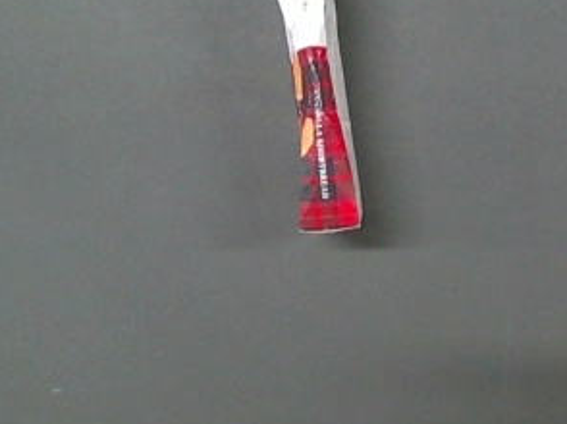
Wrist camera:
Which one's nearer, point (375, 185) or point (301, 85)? Point (301, 85).
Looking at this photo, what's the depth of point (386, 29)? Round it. 58 centimetres.
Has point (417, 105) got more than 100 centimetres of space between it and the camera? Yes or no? No.
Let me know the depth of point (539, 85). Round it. 56 centimetres.
